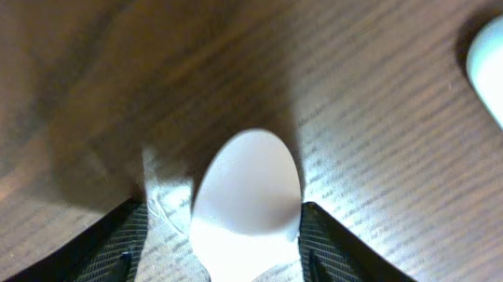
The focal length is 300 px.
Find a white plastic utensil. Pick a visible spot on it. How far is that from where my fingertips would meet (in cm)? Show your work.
Where the fingertips would meet: at (220, 224), depth ≈ 9.5 cm
White plastic utensil: at (245, 221), depth ≈ 9.3 cm
Ahead = object depth − fingertip depth = 9.3 − 9.5 = -0.2 cm
Right of the fingertips ≈ 0.8 cm
Down from the fingertips ≈ -0.1 cm
Total distance = √(ahead² + right² + down²) = √((-0.2)² + 0.8² + (-0.1)²) = 0.8 cm
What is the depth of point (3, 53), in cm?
7.8
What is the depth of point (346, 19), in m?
0.080
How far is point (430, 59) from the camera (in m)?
0.084
